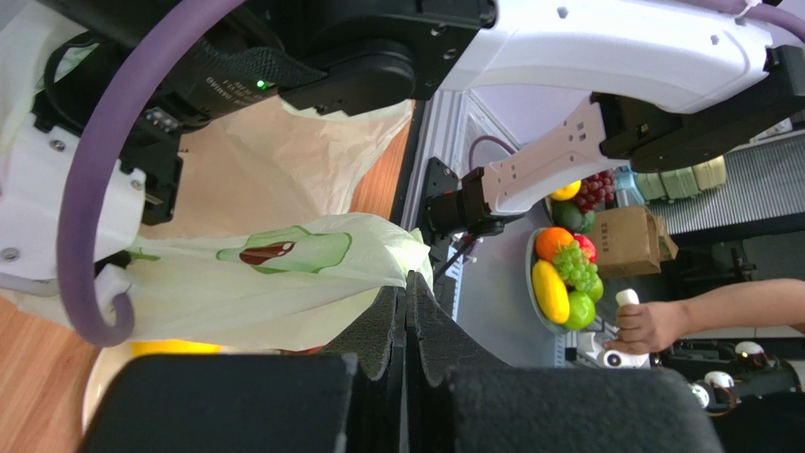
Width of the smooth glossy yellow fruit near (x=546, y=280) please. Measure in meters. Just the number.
0.06
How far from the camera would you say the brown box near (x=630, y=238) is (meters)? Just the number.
3.10
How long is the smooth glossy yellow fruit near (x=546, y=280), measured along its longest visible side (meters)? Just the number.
0.12
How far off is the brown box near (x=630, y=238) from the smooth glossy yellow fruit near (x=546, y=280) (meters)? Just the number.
2.74
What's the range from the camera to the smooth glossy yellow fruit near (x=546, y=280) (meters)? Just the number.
0.77
